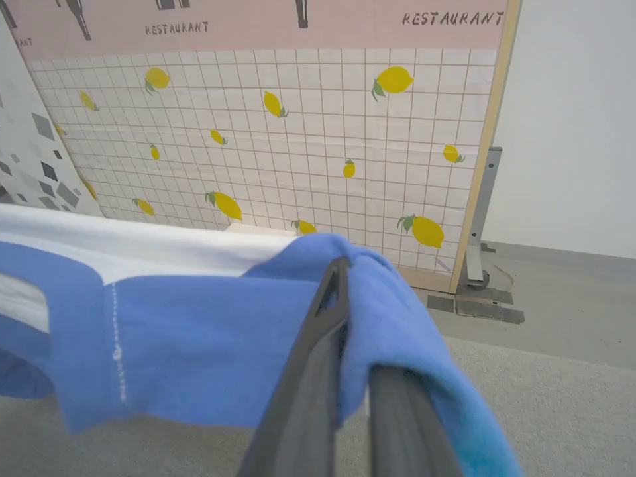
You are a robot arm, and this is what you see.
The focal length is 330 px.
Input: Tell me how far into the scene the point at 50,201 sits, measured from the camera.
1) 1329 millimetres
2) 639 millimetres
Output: 1
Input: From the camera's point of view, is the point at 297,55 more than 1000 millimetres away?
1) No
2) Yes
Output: 1
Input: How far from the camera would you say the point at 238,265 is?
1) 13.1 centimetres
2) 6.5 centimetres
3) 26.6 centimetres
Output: 1
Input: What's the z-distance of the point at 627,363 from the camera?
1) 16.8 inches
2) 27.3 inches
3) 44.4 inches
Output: 2
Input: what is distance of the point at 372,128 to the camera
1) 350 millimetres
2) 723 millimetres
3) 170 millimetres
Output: 2
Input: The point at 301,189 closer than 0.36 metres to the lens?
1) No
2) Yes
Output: 1
